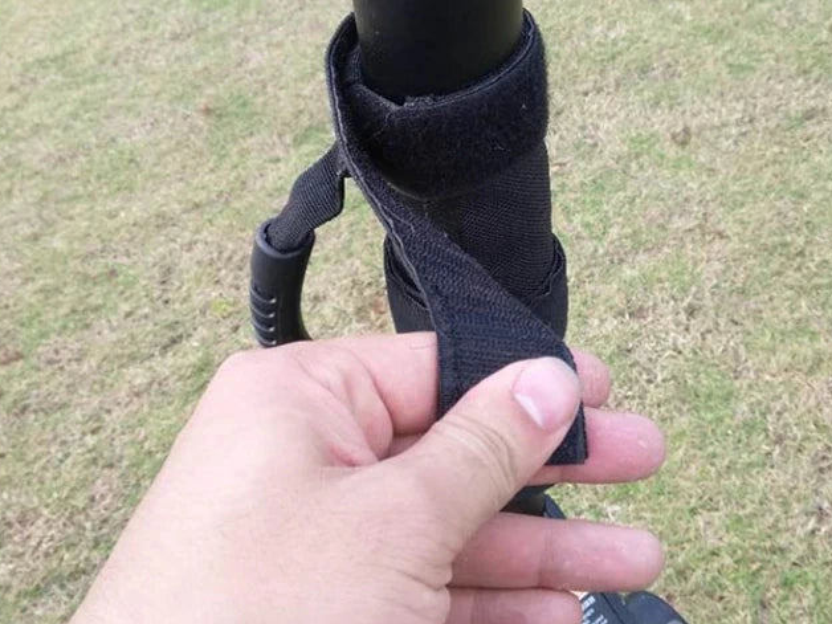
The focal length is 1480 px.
Tell me which of the black nylon webbing strap at [461, 199] and the black rubber grip sits nearer to the lens. The black nylon webbing strap
the camera and the fuzzy velcro loop patch less than 300 mm apart? No
Is the camera more than 820 mm away from pixel [353, 90]? No
What's the camera's distance to pixel [510, 159], in millimetres? 469 mm
What's the range from the camera to pixel [215, 583], in millimetres? 464 mm
Looking at this photo, what's the depth of pixel [309, 455], in millimetres? 490 mm
